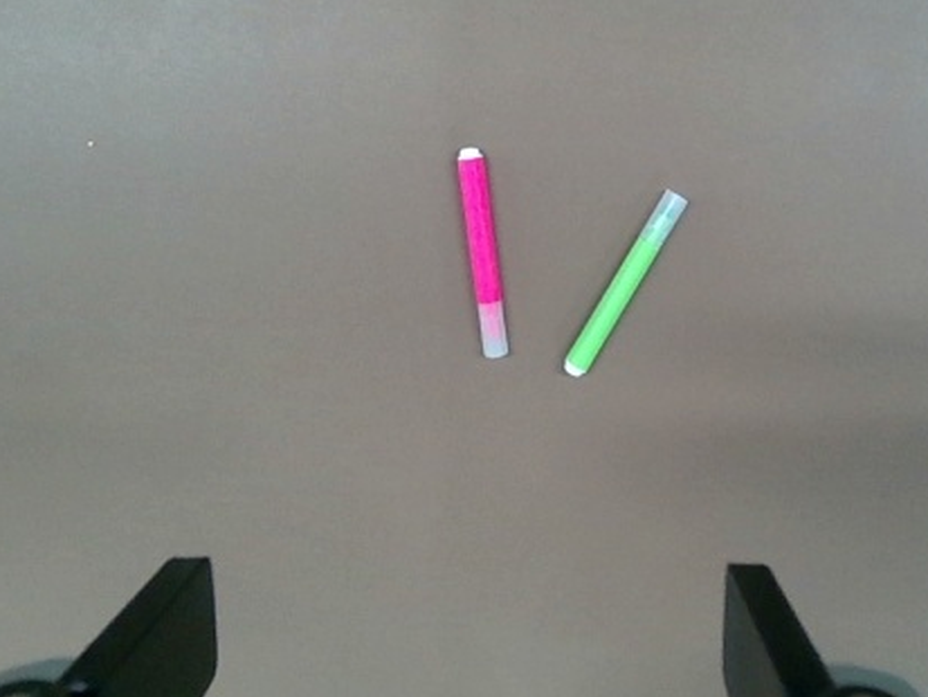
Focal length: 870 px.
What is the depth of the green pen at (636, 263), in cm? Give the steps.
Actual span ≈ 13.3 cm
Opposite edges: (570, 375), (677, 195)
Apparent span = sqrt((677 - 570)^2 + (375 - 195)^2) = 209 px
Distance = focal length * actual span / apparent span = 870 * 13.3 / 209 = 55.4 cm
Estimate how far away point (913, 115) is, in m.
0.543
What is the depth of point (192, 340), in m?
0.562
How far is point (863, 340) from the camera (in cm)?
56.6
